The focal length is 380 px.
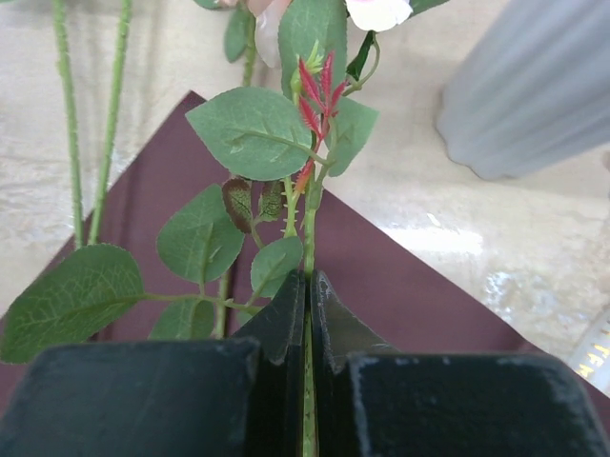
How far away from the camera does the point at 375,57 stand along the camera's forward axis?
0.823 ft

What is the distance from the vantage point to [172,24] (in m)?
0.253

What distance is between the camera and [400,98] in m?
0.250

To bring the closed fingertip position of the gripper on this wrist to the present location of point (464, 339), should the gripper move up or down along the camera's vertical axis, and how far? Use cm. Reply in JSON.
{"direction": "down", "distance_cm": 4.9}

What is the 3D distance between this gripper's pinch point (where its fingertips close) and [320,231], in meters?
0.096

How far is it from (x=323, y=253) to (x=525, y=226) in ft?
0.439

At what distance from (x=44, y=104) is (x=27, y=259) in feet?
0.342

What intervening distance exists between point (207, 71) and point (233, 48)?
0.080ft

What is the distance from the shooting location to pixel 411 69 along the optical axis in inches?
9.90

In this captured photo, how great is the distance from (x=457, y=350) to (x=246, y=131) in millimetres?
93

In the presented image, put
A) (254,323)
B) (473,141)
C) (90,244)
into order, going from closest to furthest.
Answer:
(254,323)
(473,141)
(90,244)

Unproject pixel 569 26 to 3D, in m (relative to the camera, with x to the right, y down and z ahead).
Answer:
(0.086, -0.070, 0.124)

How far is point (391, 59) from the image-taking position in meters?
0.252

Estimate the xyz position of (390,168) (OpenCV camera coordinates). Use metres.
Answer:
(0.051, -0.044, 0.246)

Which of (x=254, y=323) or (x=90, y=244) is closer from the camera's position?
(x=254, y=323)

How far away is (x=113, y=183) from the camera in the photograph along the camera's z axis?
24.5cm

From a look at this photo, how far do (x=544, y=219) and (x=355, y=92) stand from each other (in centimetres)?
15.1

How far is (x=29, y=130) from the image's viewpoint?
247 mm

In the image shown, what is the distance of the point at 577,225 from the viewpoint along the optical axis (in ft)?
0.801

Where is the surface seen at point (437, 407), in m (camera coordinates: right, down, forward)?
(0.010, 0.014, 0.030)

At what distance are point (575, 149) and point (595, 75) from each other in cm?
5.8

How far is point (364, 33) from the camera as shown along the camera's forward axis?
0.828 feet

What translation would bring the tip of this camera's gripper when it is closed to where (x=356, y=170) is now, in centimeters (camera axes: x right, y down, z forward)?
(3.0, -6.0, 9.7)

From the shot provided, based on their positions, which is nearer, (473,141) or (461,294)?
(473,141)

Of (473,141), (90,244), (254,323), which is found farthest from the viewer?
(90,244)

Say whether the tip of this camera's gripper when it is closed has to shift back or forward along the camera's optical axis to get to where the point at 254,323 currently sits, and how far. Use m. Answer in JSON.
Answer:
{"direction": "back", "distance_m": 0.058}

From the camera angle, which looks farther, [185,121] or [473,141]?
[185,121]
